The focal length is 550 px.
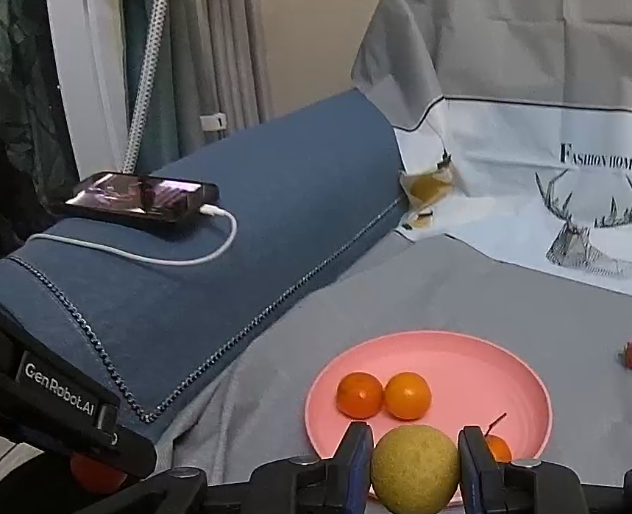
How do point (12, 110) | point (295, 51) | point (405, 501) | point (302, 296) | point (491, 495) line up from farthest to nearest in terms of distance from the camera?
point (12, 110) > point (295, 51) > point (302, 296) > point (405, 501) > point (491, 495)

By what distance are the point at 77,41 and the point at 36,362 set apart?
1171 millimetres

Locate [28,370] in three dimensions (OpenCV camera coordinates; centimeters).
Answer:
(-8.4, 3.0, 14.1)

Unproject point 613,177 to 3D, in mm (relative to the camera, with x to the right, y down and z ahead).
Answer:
(403, -118, 676)

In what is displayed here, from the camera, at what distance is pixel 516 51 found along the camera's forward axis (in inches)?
28.30

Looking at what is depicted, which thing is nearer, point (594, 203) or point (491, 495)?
point (491, 495)

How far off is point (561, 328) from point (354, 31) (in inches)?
30.99

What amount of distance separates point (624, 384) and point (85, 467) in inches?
17.67

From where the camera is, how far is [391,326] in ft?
1.828

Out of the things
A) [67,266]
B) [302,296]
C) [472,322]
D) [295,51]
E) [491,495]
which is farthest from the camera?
[295,51]

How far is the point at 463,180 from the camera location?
0.807m

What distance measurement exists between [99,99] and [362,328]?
3.062 feet

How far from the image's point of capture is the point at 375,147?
727mm

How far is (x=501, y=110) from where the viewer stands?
2.454ft

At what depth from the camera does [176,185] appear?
511mm

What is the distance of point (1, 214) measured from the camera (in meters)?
2.021

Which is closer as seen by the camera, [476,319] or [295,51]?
[476,319]

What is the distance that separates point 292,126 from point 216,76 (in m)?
0.475

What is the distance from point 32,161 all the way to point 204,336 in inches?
71.12

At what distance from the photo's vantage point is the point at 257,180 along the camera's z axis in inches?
22.86

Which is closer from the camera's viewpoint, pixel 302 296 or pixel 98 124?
pixel 302 296

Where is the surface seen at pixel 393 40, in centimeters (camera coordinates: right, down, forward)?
(10.9, -34.0, 81.0)

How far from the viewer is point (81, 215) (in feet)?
1.618
